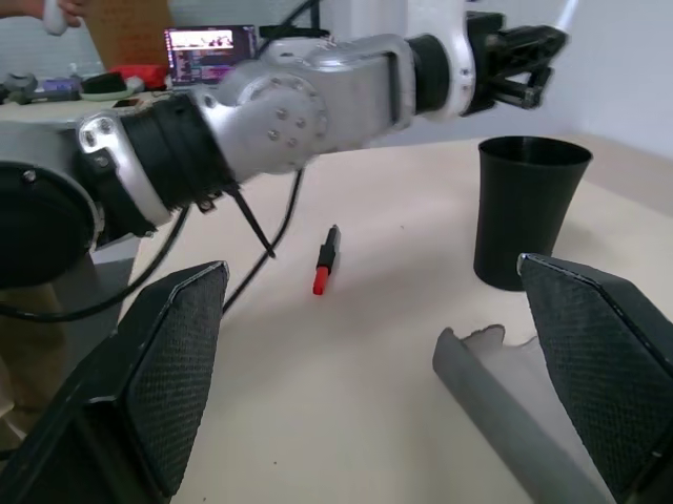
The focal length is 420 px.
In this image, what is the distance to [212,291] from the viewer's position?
92 mm

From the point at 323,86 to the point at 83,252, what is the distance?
139 millimetres

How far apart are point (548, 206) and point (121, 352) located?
30.6 cm

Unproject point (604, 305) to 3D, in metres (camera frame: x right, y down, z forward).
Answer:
(0.047, 0.009, 0.071)

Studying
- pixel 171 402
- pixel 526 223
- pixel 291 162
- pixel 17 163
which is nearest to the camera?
pixel 171 402

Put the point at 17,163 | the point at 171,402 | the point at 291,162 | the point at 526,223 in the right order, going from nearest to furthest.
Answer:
1. the point at 171,402
2. the point at 17,163
3. the point at 291,162
4. the point at 526,223

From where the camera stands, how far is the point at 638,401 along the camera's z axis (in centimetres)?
6.3

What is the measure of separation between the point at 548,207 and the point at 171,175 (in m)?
0.254

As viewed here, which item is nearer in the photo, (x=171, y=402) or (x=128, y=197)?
(x=171, y=402)

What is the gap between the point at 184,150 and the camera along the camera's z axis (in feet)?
0.648

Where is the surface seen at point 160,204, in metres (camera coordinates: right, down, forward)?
(-0.085, -0.024, 0.205)

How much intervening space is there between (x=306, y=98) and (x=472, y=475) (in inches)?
8.22

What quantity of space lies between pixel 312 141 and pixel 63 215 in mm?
120

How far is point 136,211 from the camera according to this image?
201 mm

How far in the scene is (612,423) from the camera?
0.068 metres

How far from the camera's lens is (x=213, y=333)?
0.299 feet

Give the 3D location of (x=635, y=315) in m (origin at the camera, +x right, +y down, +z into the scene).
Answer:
(0.049, 0.010, 0.067)

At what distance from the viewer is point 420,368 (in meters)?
0.276

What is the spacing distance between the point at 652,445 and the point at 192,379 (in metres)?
0.074

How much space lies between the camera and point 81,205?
7.18 inches

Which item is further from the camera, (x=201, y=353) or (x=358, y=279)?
(x=358, y=279)

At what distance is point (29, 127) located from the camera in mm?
193
